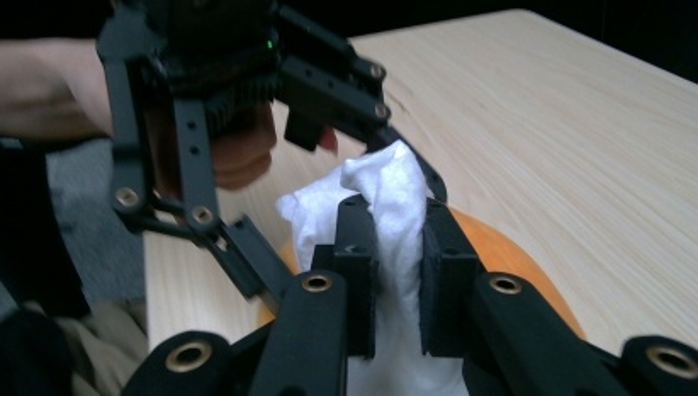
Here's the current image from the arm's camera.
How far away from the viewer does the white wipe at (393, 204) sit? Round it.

Approx. 3in

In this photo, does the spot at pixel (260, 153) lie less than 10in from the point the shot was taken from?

Yes

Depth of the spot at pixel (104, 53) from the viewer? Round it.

Approx. 5in

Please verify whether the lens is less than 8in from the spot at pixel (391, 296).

Yes

